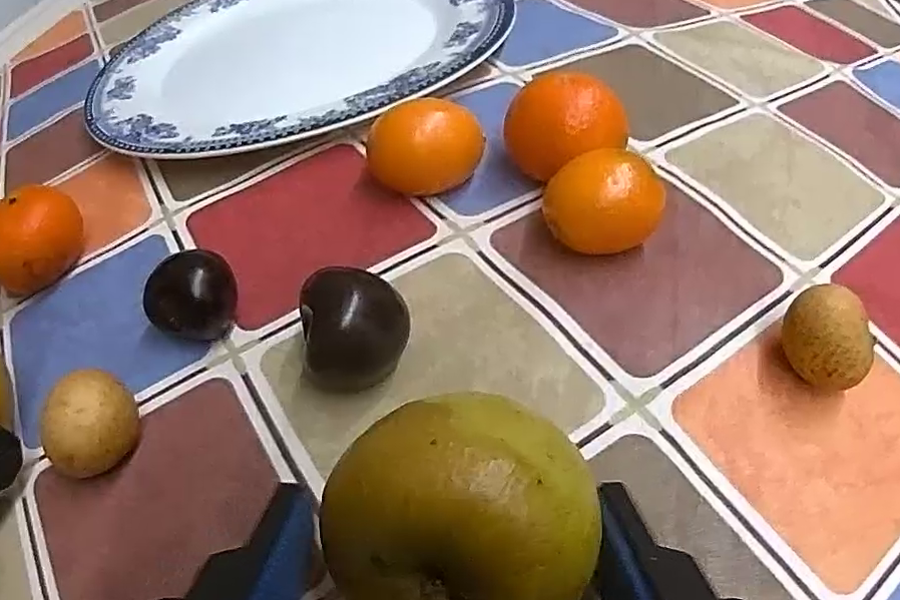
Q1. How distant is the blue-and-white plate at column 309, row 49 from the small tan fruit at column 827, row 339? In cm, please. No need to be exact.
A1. 25 cm

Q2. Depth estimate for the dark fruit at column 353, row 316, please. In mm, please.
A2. 140 mm

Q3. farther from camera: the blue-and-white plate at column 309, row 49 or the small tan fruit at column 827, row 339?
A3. The blue-and-white plate

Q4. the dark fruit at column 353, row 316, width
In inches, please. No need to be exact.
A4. 1 in

